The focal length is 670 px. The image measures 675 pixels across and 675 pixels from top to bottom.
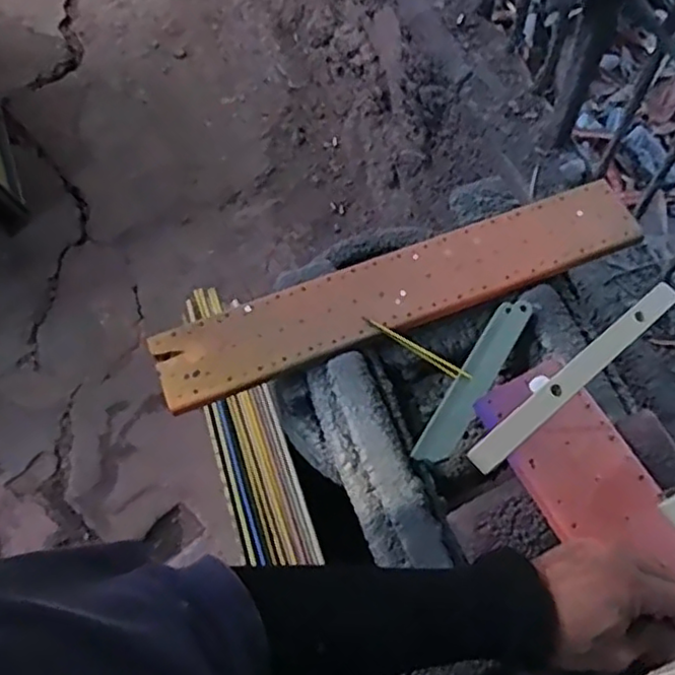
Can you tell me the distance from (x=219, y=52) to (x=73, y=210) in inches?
28.22

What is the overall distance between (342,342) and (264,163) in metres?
1.297

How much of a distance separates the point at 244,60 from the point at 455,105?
3.240 feet

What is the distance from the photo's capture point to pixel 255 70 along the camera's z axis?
6.832 ft

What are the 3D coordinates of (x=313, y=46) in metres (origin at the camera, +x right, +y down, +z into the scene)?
(-0.071, -0.854, 1.944)

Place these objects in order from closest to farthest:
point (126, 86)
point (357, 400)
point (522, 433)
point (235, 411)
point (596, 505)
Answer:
1. point (522, 433)
2. point (596, 505)
3. point (357, 400)
4. point (235, 411)
5. point (126, 86)

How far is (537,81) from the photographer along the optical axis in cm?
130.7

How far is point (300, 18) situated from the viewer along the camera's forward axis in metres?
2.009

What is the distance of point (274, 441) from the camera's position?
0.843 m

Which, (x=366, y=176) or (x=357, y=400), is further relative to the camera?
(x=366, y=176)

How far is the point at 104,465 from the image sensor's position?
1507 millimetres

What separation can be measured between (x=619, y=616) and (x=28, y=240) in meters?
1.750

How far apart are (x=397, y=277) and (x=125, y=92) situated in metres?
1.654

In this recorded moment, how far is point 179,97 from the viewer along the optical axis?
6.557 feet

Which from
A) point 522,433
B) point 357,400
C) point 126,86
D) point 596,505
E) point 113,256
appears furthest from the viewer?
point 126,86

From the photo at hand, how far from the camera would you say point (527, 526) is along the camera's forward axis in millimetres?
517

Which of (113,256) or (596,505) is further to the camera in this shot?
(113,256)

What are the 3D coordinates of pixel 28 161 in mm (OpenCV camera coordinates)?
(-910, -518, 1964)

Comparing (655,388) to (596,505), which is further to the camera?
(655,388)

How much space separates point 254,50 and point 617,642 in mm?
2069

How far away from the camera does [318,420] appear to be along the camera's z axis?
0.691 metres

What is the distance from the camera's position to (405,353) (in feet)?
2.366

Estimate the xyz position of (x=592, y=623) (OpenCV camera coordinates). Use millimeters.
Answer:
(155, 174, 405)
